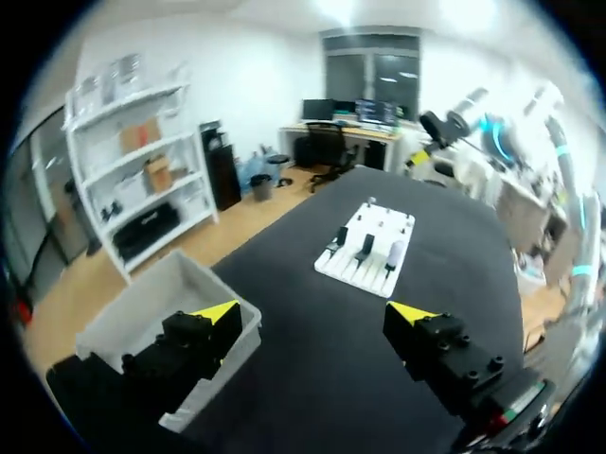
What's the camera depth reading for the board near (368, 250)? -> About 38.8 cm.
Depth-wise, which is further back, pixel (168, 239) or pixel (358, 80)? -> Pixel (358, 80).
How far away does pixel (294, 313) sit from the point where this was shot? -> About 30.1 cm.
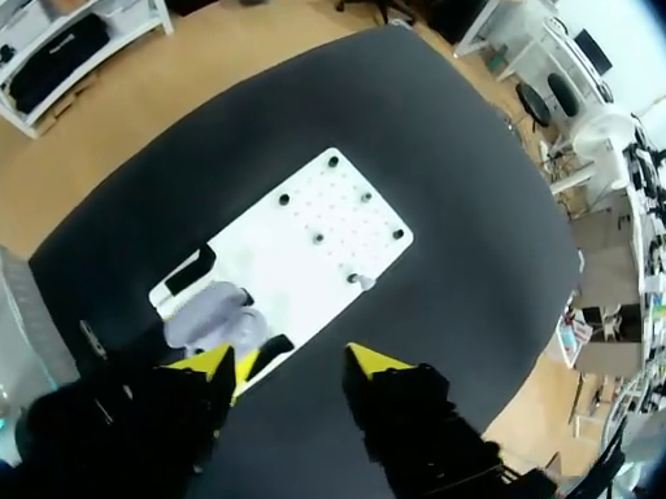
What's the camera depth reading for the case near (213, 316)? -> About 12.4 cm.
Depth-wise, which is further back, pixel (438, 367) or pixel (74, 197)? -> Pixel (74, 197).
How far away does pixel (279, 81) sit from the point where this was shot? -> About 35.0 cm.
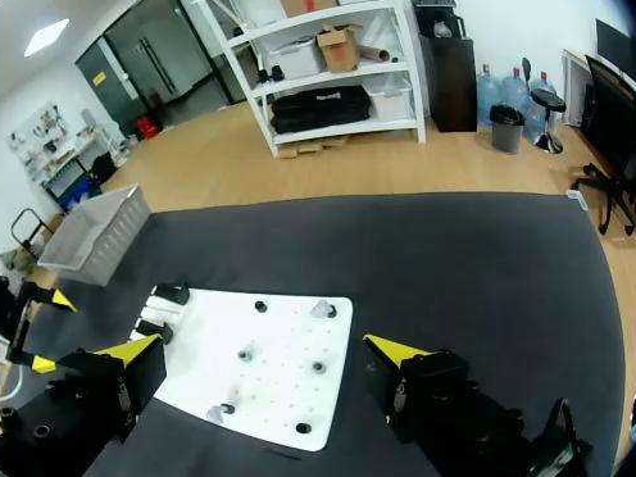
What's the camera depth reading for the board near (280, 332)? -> About 27.5 cm.
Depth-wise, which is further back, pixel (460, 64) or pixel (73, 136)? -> Pixel (73, 136).
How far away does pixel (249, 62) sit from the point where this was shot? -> About 276.2 cm.
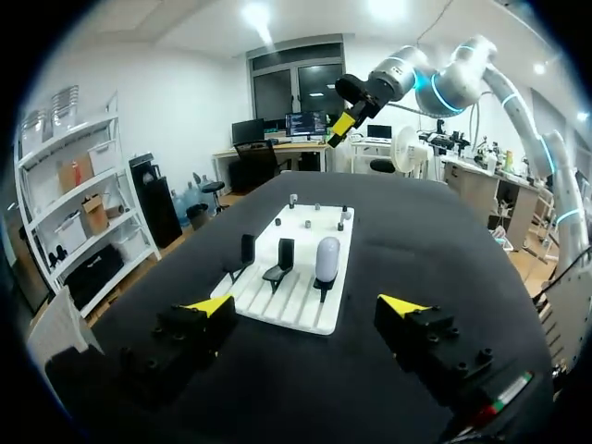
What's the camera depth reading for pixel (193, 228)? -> About 195.9 cm.
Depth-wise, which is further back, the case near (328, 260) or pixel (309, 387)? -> The case near (328, 260).
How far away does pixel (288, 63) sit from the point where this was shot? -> About 233.1 cm.
